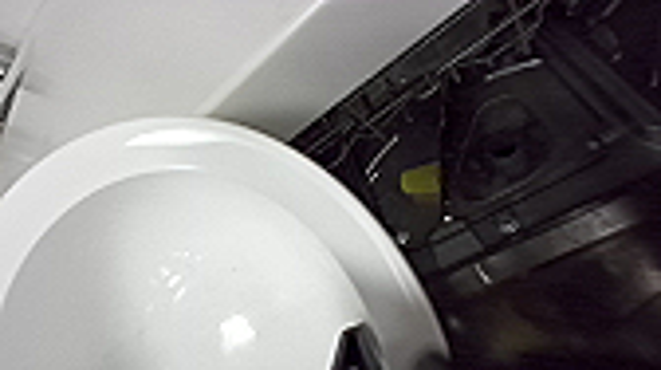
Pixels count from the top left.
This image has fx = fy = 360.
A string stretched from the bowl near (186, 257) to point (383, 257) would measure 9.3 cm.
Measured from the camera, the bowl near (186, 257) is 16.6 cm away.
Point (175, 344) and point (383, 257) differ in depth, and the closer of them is point (383, 257).
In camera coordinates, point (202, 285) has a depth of 16.5 cm.
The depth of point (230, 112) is 18.0 cm.
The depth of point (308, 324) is 16.2 cm.
